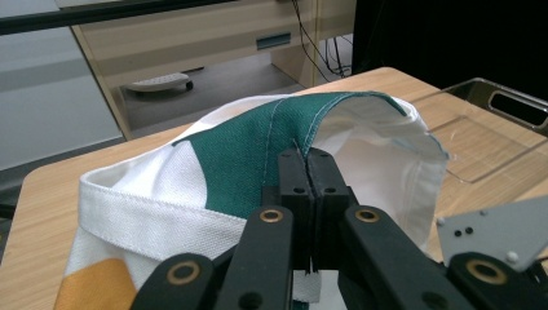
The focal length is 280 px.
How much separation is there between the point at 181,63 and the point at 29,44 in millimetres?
597

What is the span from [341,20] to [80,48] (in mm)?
1407

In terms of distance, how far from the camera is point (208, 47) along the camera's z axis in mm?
1453

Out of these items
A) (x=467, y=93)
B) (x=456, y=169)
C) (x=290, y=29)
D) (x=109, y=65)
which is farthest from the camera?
(x=290, y=29)

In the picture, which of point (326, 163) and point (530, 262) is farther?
point (530, 262)

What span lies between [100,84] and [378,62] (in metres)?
1.426

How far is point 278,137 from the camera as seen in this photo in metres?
0.141

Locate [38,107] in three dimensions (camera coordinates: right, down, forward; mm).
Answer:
(-1033, -207, 1216)

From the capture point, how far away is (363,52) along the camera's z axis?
1548mm

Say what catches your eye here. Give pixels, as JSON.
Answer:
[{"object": "bag", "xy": [246, 146]}]

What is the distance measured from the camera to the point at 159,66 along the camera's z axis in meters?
1.398

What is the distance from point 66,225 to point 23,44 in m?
1.122

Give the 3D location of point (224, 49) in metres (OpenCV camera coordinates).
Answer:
(-0.269, -0.566, 1.500)

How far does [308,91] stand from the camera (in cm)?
64.0

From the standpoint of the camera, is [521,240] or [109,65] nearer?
[521,240]

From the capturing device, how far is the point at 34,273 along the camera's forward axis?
0.321 metres

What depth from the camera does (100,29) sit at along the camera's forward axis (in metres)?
1.196

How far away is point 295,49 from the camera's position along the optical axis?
6.239 feet
